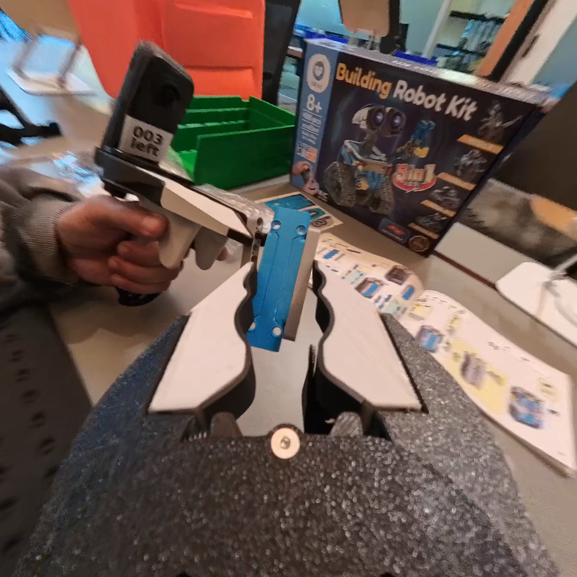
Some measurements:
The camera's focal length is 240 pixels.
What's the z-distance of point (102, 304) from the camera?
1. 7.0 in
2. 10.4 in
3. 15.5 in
2.
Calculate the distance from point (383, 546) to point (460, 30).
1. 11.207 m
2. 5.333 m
2.
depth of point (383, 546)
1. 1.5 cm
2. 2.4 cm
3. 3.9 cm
3.
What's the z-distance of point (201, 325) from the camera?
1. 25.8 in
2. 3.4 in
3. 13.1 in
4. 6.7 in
2.
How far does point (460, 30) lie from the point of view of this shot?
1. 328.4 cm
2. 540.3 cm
1.
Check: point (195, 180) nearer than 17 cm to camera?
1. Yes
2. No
2.
